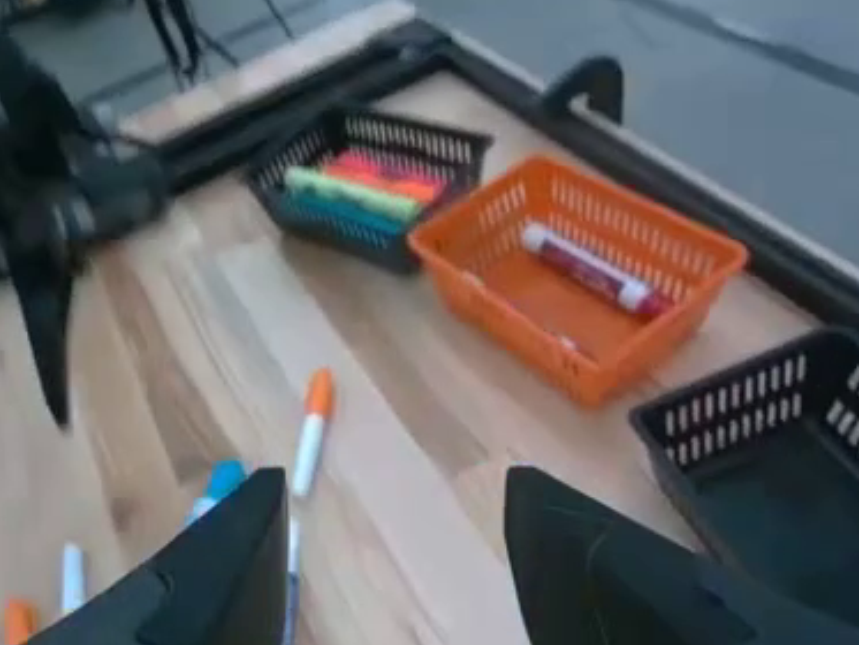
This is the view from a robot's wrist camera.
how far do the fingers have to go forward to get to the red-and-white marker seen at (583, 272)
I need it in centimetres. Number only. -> 35
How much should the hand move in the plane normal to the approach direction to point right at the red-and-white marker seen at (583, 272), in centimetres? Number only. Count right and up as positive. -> (+15, -5)
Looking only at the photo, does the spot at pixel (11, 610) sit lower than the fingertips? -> yes
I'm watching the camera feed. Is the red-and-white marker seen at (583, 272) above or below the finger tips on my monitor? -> above
